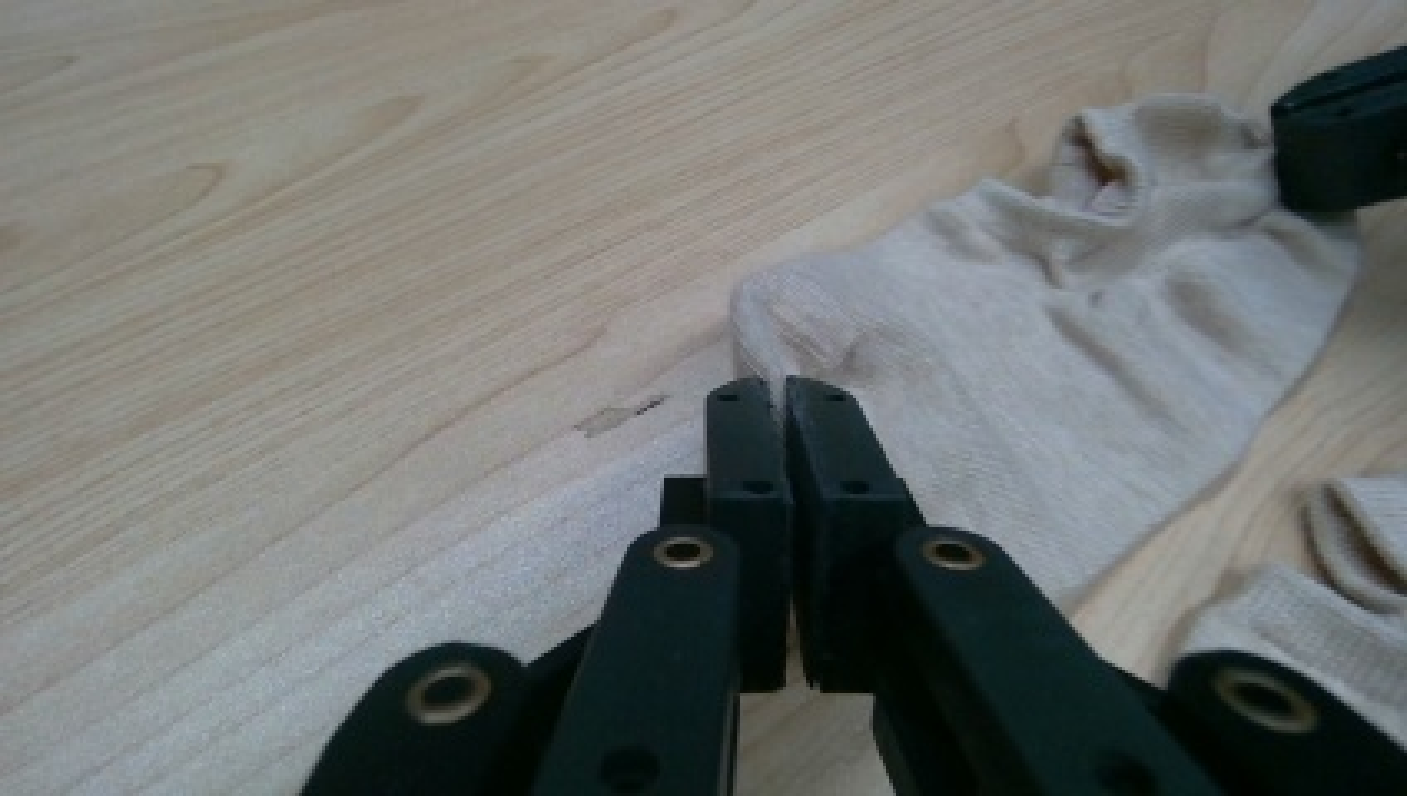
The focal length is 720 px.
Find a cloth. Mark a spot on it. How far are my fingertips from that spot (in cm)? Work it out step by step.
Where the fingertips would meet: pixel (765, 446), depth ≈ 11.4 cm
Cloth: pixel (1066, 336), depth ≈ 15.3 cm
Forward = object depth - fingertip depth = 15.3 - 11.4 = 3.9 cm
Right of the fingertips ≈ 6.8 cm
Down from the fingertips ≈ -2.1 cm
Total distance = √(forward² + right² + down²) = √(3.9² + 6.8² + (-2.1)²) = 8.1 cm
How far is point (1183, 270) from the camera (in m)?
0.164
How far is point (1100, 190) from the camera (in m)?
0.177
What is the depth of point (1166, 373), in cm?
14.4
